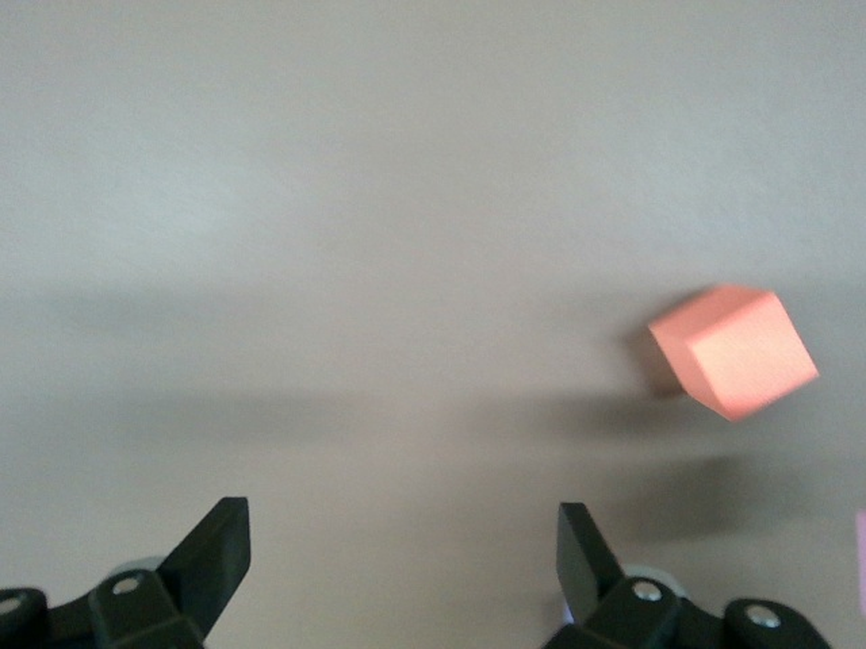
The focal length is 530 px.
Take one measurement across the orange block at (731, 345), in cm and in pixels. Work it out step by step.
Physical span ≈ 8.6 cm
Edge pixels: (703, 293), (765, 406)
Span in pixels = √((765 - 703)² + (406 - 293)²) = 129 px
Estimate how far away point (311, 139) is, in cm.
35.8
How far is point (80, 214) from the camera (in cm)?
36.9
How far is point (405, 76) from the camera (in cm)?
35.1
